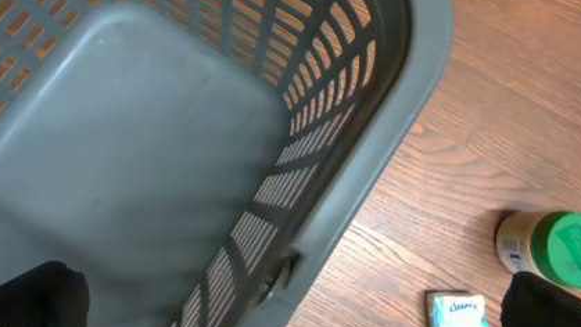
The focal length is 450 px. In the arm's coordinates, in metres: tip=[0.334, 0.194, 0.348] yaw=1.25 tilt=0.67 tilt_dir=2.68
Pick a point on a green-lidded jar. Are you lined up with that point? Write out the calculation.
Green-lidded jar: at (552, 244)
Spot straight below the gripper: (263, 259)
Gap right in the image ≈ 0.259 m
Gap up in the image ≈ -0.002 m
Image right, in the arm's axes = (cos(yaw), sin(yaw)) = (cos(1.25), sin(1.25)) = (0.315, 0.949)
Image up, in the arm's axes = (-sin(yaw), cos(yaw)) = (-0.949, 0.315)
Move = gap right · image right + gap up · image up = 0.259 · (0.315, 0.949) + (-0.002) · (-0.949, 0.315) = (0.083, 0.245) m
Goal = tip + move = (0.334, 0.194) + (0.083, 0.245) = (0.417, 0.439) m
Distance to move = √(0.083² + 0.245²) = 0.259 m
Lined up (within 0.02 m)? 0.259 ≥ 0.02, so no
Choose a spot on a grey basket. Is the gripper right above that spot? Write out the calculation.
Grey basket: at (86, 133)
Spot straight below the gripper: (263, 259)
Gap right in the image ≈ -0.151 m
Gap up in the image ≈ 0.093 m
Image right, in the arm's axes = (cos(yaw), sin(yaw)) = (cos(1.25), sin(1.25)) = (0.315, 0.949)
Image up, in the arm's axes = (-sin(yaw), cos(yaw)) = (-0.949, 0.315)
Move = gap right · image right + gap up · image up = -0.151 · (0.315, 0.949) + 0.093 · (-0.949, 0.315) = (-0.136, -0.114) m
Goal = tip + move = (0.334, 0.194) + (-0.136, -0.114) = (0.198, 0.080) m
Distance to move = √((-0.136)² + (-0.114)²) = 0.177 m
Lined up (within 0.02 m)? 0.177 ≥ 0.02, so no
